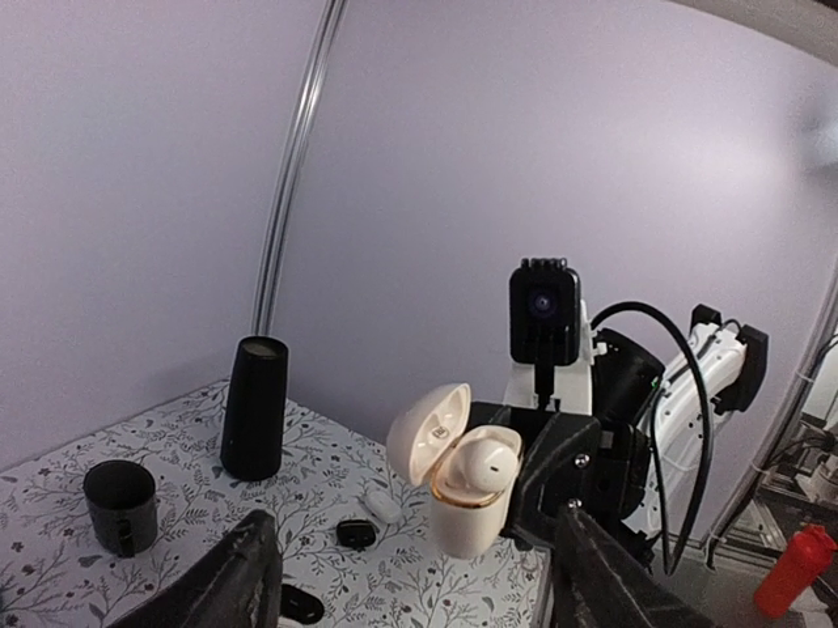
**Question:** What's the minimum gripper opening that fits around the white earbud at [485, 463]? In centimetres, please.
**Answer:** Maybe 1.9 cm.

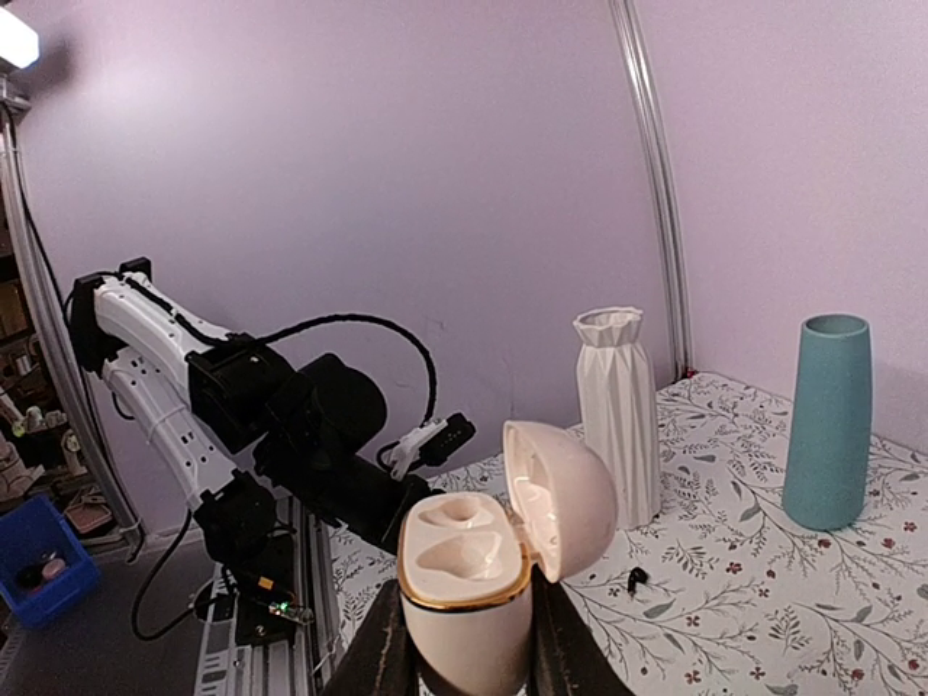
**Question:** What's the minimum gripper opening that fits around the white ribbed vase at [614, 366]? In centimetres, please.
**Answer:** Maybe 7.5 cm.

